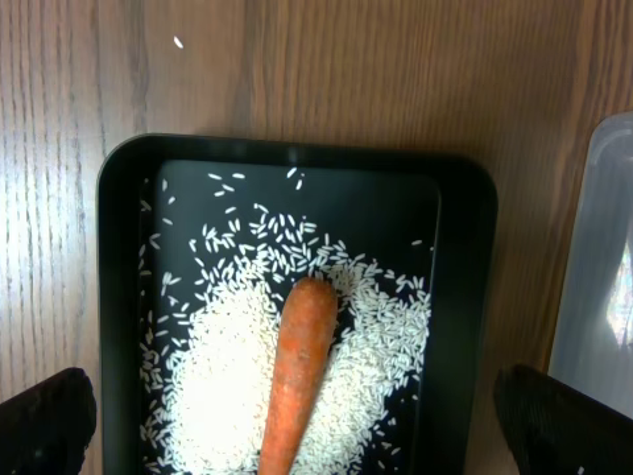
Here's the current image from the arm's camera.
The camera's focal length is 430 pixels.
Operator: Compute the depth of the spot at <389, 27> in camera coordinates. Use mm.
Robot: It's roughly 232mm from the lens.
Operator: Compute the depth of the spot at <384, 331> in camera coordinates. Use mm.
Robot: It's roughly 256mm from the lens.
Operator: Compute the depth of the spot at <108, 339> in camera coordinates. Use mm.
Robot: It's roughly 194mm from the lens.
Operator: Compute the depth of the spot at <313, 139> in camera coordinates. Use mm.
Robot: It's roughly 232mm from the lens.
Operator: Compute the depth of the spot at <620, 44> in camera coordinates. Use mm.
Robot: It's roughly 260mm from the lens.
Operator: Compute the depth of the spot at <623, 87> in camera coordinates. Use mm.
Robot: It's roughly 264mm from the lens.
